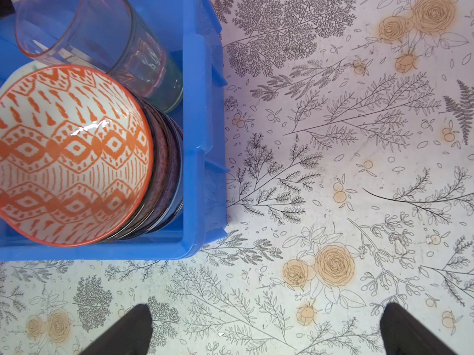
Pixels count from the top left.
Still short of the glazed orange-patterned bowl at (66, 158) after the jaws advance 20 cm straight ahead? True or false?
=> False.
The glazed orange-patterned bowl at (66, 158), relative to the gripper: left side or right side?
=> Should be left.
